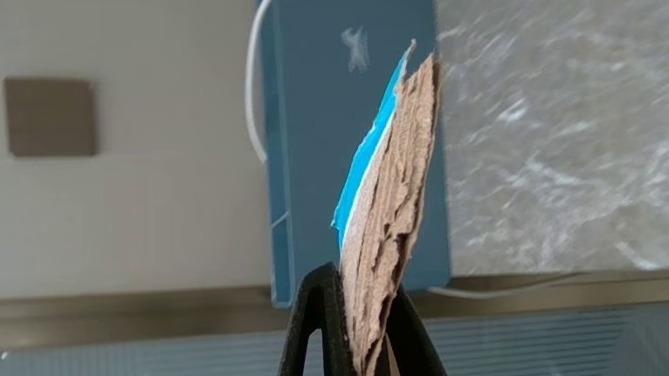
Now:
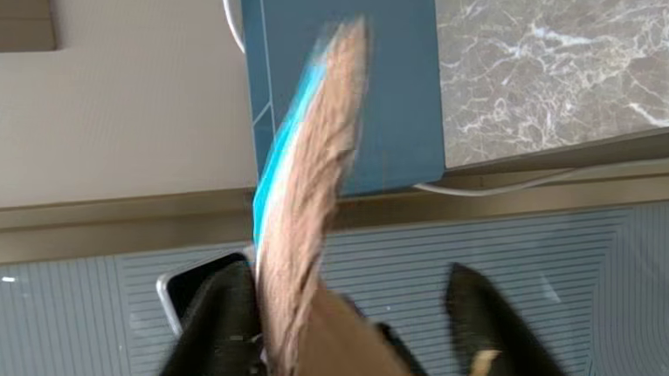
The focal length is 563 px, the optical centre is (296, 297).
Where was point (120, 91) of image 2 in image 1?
[148, 193]
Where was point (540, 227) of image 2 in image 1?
[545, 324]
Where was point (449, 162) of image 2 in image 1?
[455, 271]
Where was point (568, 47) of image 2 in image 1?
[562, 184]
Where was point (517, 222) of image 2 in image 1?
[523, 319]
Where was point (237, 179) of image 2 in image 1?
[255, 275]
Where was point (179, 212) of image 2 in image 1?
[197, 306]
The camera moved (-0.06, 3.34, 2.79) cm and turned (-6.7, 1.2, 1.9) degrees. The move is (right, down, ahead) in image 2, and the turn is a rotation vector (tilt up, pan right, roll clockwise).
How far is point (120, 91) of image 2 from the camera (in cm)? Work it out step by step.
In image 1: (148, 193)
Lens distortion: small
With the camera's turn undone = (148, 193) rotated by (6.7, -1.2, -1.9) degrees = (126, 128)
Shift in y = 128 - 91 = 37 px
Pixels from centre = 128 - 297 = -169 px
Depth = (focal length × move down - pixels from centre × move ahead) / shift = (563 × 3.34 - (-169) × 2.79) / 37 = (1880.42 - (-471.51)) / 37 = 2351.93 / 37 = 63.6 cm
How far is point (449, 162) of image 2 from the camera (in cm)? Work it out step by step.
In image 1: (455, 271)
Lens distortion: small
With the camera's turn undone = (455, 271) rotated by (6.7, -1.2, -1.9) degrees = (442, 200)
Shift in y = 200 - 162 = 38 px
Pixels from centre = 200 - 297 = -97 px
Depth = (focal length × move down - pixels from centre × move ahead) / shift = (563 × 3.34 - (-97) × 2.79) / 38 = (1880.42 - (-270.63)) / 38 = 2151.05 / 38 = 56.6 cm
